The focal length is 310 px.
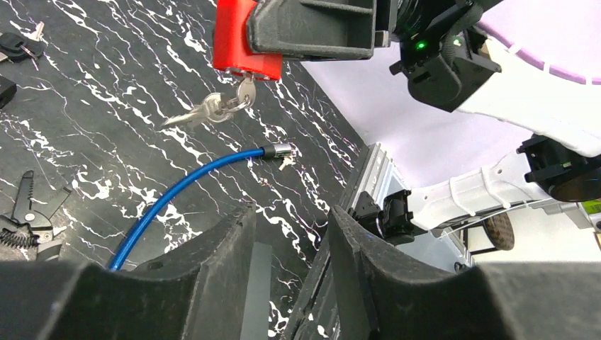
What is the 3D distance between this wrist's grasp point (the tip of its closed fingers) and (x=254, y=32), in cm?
8.1

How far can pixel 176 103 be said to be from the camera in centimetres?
46.5

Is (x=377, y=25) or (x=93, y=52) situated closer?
(x=377, y=25)

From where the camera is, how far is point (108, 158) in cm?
37.4

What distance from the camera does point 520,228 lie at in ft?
7.937

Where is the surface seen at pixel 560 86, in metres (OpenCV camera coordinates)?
(0.251, -0.082, 0.287)

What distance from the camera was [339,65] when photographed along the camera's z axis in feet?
2.409

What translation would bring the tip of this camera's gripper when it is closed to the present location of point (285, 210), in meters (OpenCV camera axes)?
(-0.015, 0.048, 0.392)

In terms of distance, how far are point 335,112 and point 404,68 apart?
498 mm

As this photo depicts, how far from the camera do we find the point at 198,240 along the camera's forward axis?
9.6 cm

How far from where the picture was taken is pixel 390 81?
0.719 metres

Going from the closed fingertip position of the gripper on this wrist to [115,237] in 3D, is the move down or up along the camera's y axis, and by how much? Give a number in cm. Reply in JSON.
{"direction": "down", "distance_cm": 5.7}

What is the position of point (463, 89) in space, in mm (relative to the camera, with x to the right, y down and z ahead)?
(151, -75, 274)

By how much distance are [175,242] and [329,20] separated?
336 mm

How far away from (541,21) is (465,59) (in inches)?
18.67

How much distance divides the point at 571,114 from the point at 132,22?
0.572 metres

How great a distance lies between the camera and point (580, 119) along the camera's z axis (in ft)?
0.996

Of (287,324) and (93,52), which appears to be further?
(287,324)

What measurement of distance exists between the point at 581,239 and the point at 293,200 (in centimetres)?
261.8

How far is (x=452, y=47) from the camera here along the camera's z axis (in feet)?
0.811

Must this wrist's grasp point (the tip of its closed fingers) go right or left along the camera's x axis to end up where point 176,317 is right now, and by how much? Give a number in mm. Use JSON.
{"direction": "left", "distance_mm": 19}

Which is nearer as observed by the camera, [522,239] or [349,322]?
[349,322]

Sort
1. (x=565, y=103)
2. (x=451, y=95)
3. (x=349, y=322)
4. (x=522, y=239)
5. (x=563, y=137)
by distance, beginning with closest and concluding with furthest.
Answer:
(x=349, y=322) → (x=451, y=95) → (x=565, y=103) → (x=563, y=137) → (x=522, y=239)

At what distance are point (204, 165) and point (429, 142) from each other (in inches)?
23.36

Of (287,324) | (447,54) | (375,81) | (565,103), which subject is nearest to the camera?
(447,54)

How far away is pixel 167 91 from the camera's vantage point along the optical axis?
0.462 m

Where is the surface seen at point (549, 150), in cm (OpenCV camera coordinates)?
(32.8, -2.9, 38.9)
